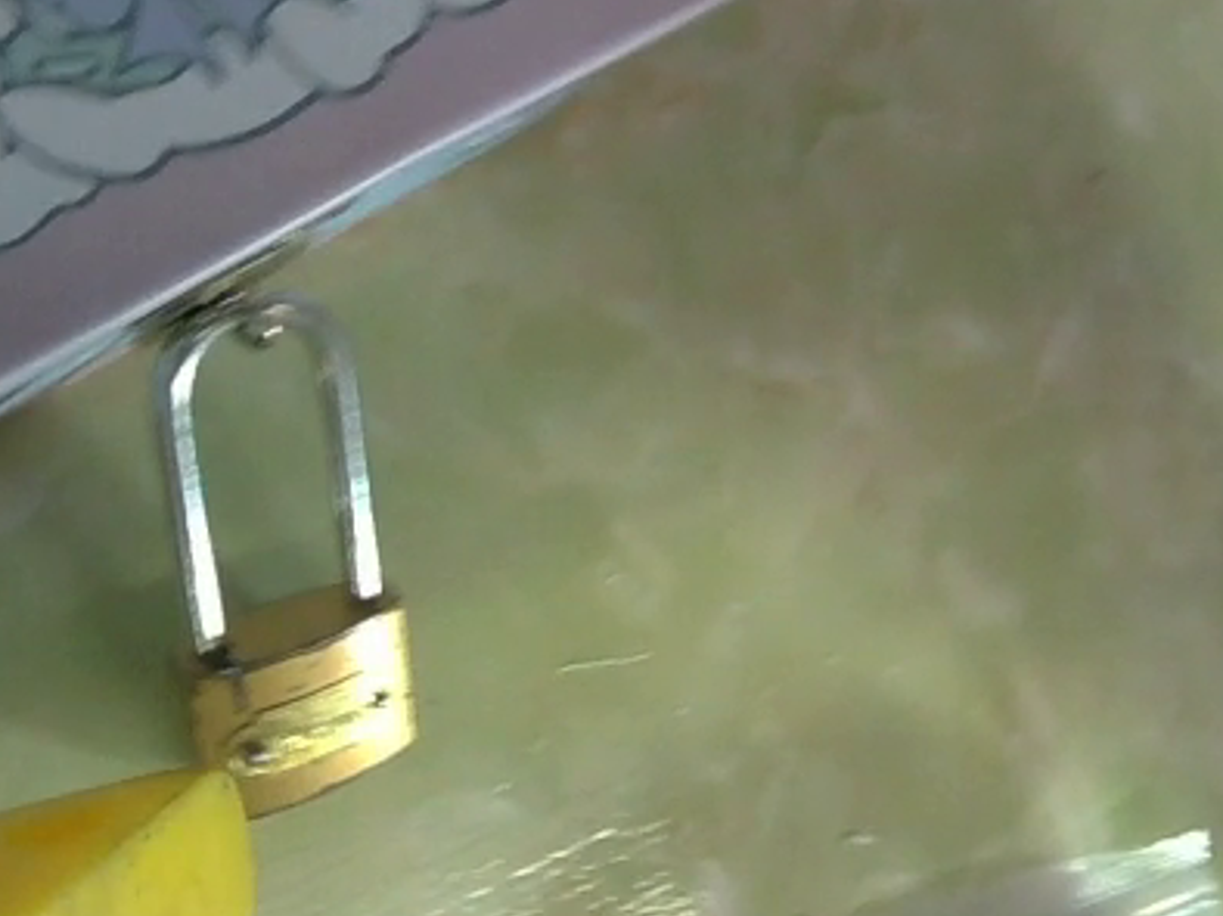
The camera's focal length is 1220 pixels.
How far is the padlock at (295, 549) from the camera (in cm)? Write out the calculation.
True size ≈ 2.6 cm
Endpoints: (180, 562), (378, 541)
Apparent size = √((378 - 180)² + (562 - 541)²) = 199 px
Distance from the camera = focal length · true size / apparent size = 1220 · 2.6 / 199 = 15.9 cm
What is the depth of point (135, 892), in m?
0.079
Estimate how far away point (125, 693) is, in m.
0.168
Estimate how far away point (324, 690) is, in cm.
16.5
